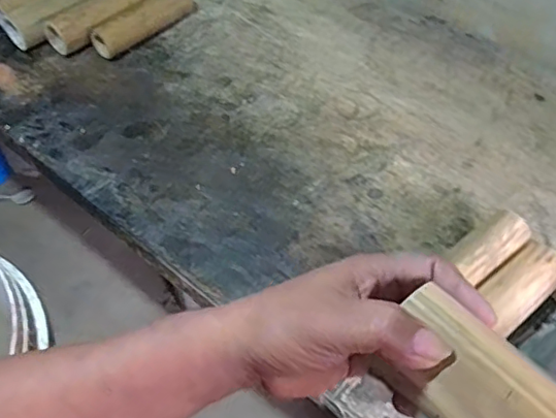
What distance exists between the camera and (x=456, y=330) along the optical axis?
0.293m

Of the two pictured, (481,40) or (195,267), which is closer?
(195,267)

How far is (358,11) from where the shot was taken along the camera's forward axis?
104.1cm

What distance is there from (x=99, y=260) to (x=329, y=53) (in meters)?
0.765

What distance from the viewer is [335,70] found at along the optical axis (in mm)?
931

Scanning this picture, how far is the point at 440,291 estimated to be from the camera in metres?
0.309

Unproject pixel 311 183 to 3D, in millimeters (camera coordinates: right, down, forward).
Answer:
(43, -33, 776)

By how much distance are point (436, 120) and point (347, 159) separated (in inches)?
6.33

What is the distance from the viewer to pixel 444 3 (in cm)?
101.2

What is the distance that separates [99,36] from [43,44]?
10.6 cm

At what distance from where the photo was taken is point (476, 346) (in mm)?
288

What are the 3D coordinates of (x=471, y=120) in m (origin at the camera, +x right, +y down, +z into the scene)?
(0.281, -0.128, 0.865)

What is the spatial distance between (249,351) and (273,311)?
0.026 m

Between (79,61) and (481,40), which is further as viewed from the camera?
(481,40)

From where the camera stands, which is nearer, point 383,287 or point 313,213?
point 383,287

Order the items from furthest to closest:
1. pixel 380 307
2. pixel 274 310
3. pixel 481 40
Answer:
pixel 481 40 > pixel 274 310 > pixel 380 307

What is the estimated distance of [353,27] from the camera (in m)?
1.010

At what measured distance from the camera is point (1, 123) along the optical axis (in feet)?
2.808

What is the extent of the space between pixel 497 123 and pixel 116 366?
70.2cm

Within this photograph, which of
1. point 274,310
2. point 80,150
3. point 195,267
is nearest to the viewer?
point 274,310

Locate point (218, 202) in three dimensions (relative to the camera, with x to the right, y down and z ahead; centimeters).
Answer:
(-7.6, -0.8, 76.1)

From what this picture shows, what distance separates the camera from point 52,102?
88.3cm

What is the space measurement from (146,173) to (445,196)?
0.392 meters
